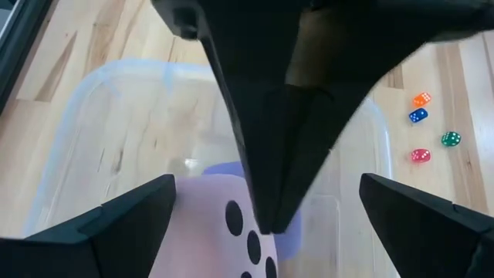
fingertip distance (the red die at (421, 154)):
27.1 centimetres.
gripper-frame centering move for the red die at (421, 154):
19.6 centimetres to the right; 6.1 centimetres down.
